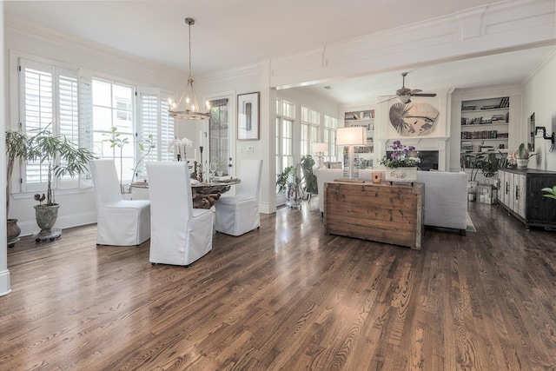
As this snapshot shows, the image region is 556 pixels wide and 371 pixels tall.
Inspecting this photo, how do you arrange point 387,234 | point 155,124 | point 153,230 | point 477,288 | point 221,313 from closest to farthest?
point 221,313 < point 477,288 < point 153,230 < point 387,234 < point 155,124

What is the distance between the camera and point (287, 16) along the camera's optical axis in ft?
11.3

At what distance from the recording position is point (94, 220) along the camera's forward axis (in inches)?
177

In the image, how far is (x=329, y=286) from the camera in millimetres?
2309

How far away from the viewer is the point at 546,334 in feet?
5.44

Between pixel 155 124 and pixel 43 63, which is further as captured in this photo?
pixel 155 124

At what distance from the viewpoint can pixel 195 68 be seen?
546 centimetres

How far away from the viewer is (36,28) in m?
3.70

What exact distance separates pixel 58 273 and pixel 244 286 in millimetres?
1660

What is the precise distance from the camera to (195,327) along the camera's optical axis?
174 cm

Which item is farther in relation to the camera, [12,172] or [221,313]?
[12,172]

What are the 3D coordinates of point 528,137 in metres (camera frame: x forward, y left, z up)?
(6.29, -5.41, 1.03)

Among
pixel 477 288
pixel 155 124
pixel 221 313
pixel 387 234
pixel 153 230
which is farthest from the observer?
pixel 155 124

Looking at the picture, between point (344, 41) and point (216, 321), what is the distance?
13.1ft

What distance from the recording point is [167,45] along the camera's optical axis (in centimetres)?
433

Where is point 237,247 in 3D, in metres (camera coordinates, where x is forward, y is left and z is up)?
(3.35, 0.46, -0.71)

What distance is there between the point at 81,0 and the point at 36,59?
1250 millimetres

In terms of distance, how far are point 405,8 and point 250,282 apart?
11.0 ft

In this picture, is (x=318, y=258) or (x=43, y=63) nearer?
(x=318, y=258)

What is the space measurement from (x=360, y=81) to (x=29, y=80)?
5.88m

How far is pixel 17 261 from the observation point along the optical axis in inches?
111

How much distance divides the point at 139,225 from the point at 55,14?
267 cm

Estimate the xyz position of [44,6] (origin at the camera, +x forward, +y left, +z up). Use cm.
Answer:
(325, 260, 199)
